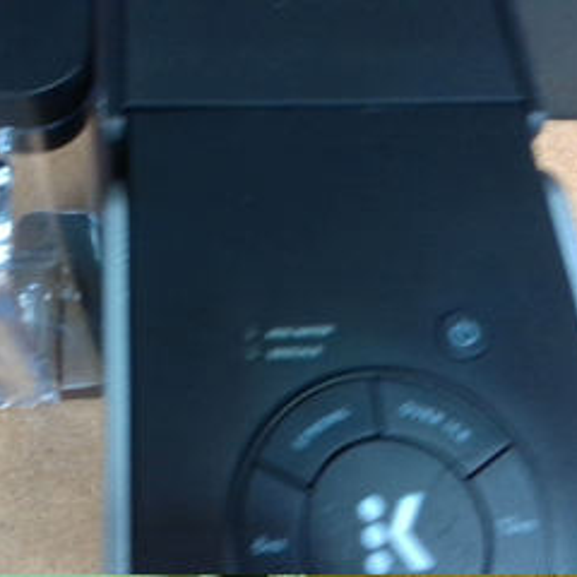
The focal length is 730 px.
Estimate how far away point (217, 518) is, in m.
0.152
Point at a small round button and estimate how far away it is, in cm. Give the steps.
Pixel: (393, 510)
Opposite edges: (311, 507), (474, 507)
Apparent size = 474 − 311 = 163 px
Real size ≈ 3.5 cm
Depth = focal length × real size ÷ apparent size = 730 × 3.5 ÷ 163 = 15.7 cm
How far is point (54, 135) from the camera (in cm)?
20.9
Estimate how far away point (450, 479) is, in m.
0.158
